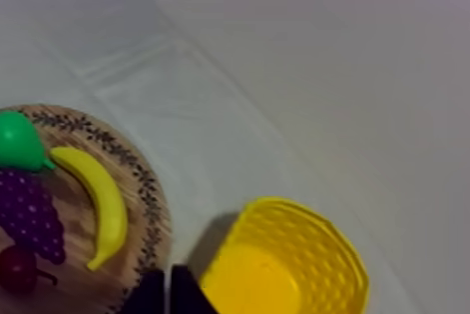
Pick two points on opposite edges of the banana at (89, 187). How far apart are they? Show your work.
Actual span ≈ 12.5 cm
Edge pixels: (77, 149), (112, 254)
Apparent span = √((112 − 77)² + (254 − 149)²) = 111 px
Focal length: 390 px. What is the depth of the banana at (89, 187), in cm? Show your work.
Distance = focal length × actual span / apparent span = 390 × 12.5 / 111 = 43.9 cm
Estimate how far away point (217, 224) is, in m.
0.48
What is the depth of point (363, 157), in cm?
51.7
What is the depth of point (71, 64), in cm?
51.4
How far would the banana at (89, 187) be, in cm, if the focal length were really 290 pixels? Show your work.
Distance = focal length × actual span / apparent span = 290 × 12.5 / 111 = 32.7 cm
